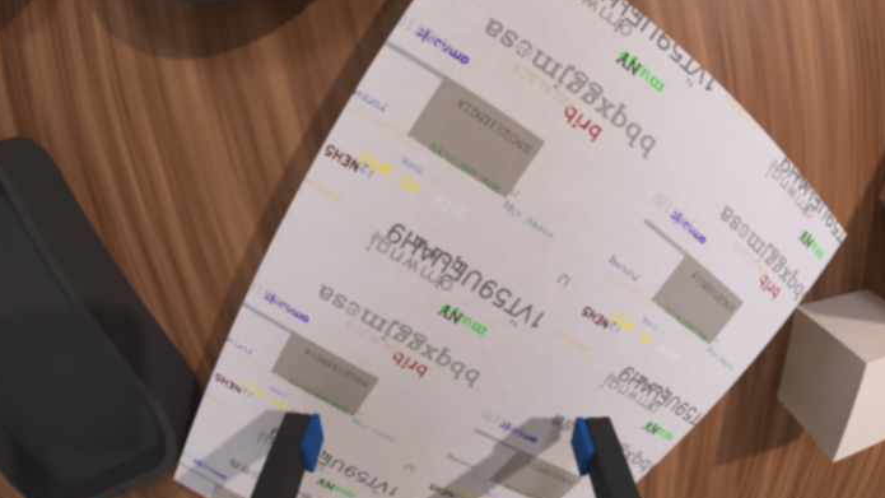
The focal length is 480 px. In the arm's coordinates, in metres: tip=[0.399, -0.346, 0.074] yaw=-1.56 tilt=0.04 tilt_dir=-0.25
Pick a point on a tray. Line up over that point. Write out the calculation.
Tray: at (37, 338)
Going straight down, the gripper lands at: (447, 404)
Offset right in the picture ~ -0.179 m
Offset up in the picture ~ 0.001 m
Picture right, in the arm's axes = (cos(yaw), sin(yaw)) = (cos(-1.56), sin(-1.56)) = (0.011, -1.000)
Picture up, in the arm's axes = (-sin(yaw), cos(yaw)) = (1.000, 0.011)
Move = offset right * picture right + offset up * picture up = -0.179 * (0.011, -1.000) + 0.001 * (1.000, 0.011) = (-0.001, 0.179) m
Target = tip + move = (0.399, -0.346) + (-0.001, 0.179) = (0.398, -0.167) m
Distance to move = sqrt((-0.001)**2 + 0.179**2) = 0.179 m
Lined up to begin with (within 0.02 m)? 0.179 >= 0.02, so no
